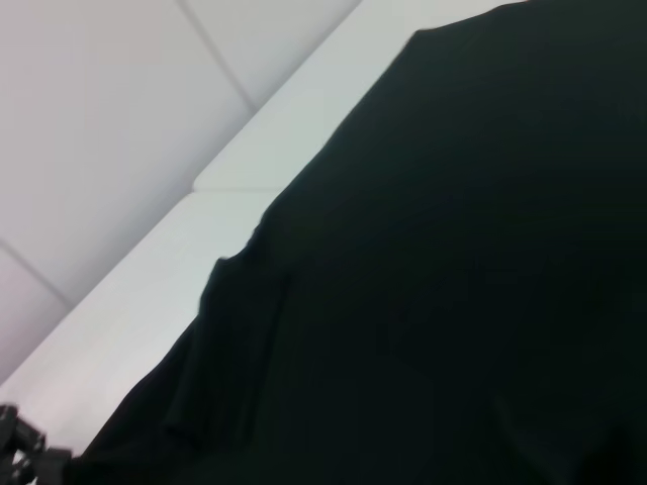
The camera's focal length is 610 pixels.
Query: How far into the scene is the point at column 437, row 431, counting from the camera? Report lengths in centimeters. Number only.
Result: 34.6
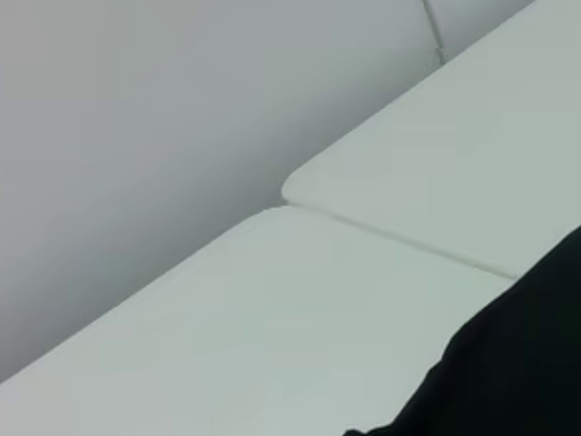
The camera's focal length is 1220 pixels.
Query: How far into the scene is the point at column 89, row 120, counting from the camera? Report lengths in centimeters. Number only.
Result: 75.2
